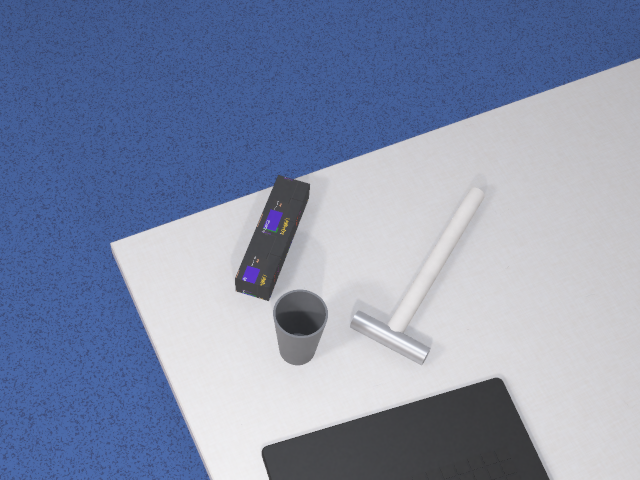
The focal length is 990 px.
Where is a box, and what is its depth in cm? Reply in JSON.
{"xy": [272, 238], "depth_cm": 138.6}
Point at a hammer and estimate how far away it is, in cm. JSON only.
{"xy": [419, 289], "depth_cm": 137.1}
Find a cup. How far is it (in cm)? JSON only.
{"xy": [299, 321], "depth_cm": 132.4}
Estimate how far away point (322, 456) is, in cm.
124.4
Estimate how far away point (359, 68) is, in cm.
285.8
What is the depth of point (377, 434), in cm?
126.5
